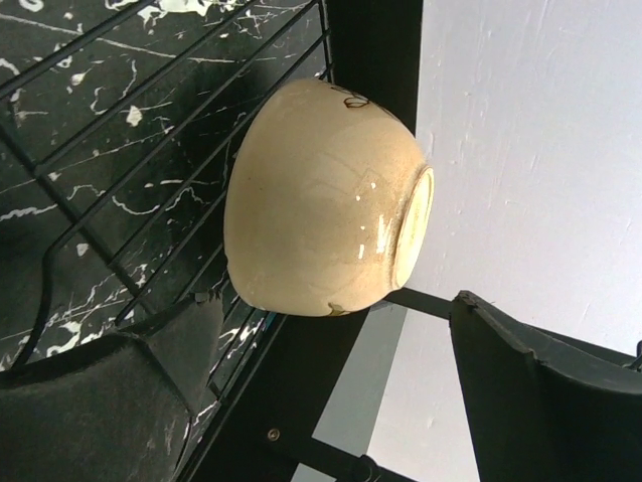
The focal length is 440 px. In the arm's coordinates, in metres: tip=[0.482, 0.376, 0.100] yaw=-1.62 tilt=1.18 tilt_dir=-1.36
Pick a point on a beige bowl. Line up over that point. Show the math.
Beige bowl: pixel (329, 190)
Where the gripper would land: (149, 244)
Gap right in the picture: about 0.031 m
Gap up in the picture: about 0.023 m
Picture right, in the arm's axes = (cos(yaw), sin(yaw)) = (cos(-1.62), sin(-1.62)) = (-0.049, -0.999)
Picture up, in the arm's axes = (-sin(yaw), cos(yaw)) = (0.999, -0.049)
Move = gap right * picture right + gap up * picture up = 0.031 * (-0.049, -0.999) + 0.023 * (0.999, -0.049) = (0.021, -0.032) m
Goal = tip + move = (0.482, 0.376) + (0.021, -0.032) = (0.503, 0.344) m
Length of the move = sqrt(0.021^2 + (-0.032)^2) = 0.038 m
Lined up before the move (within 0.02 m)? 0.038 >= 0.02, so no
